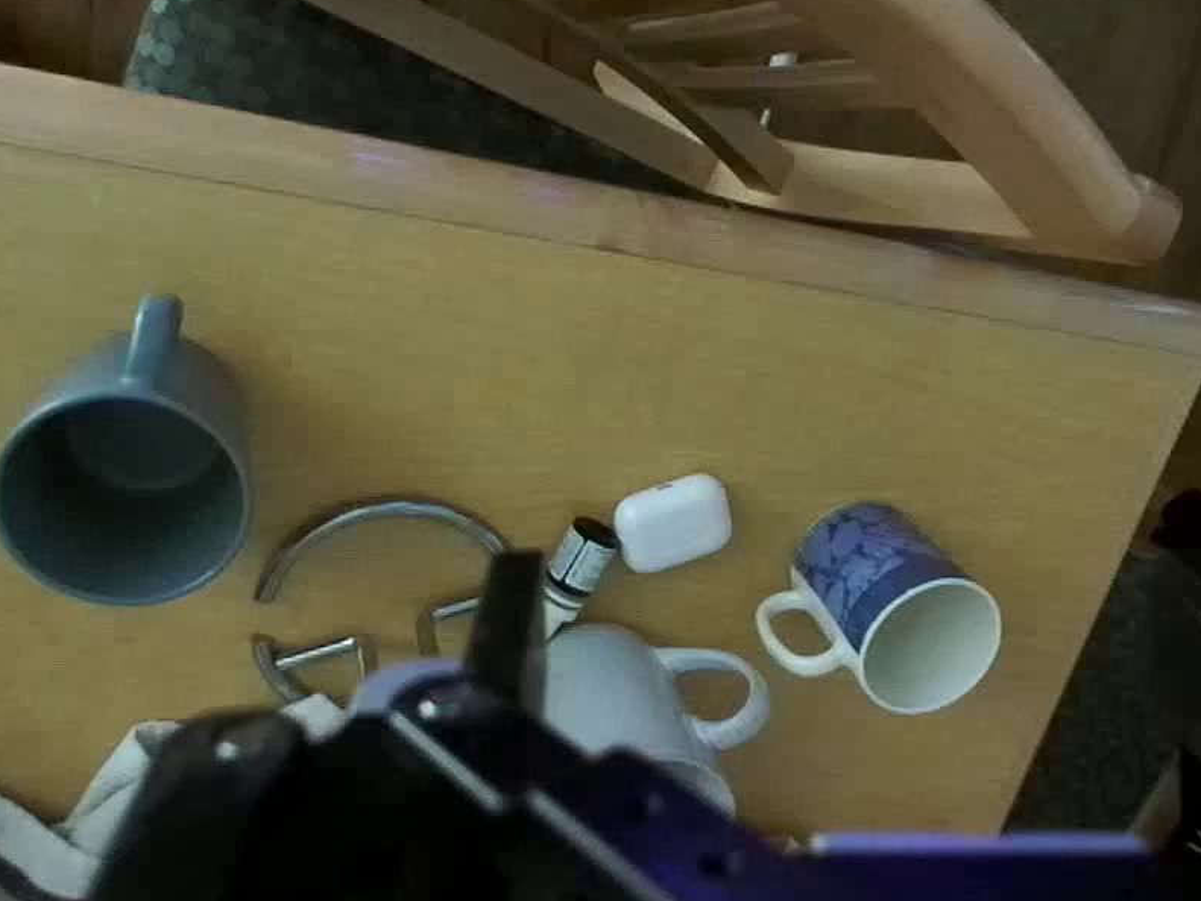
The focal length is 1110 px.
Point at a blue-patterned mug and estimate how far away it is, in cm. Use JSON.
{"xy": [873, 593], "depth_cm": 54.6}
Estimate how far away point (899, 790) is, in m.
0.721
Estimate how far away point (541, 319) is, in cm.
52.0
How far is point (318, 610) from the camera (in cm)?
55.2
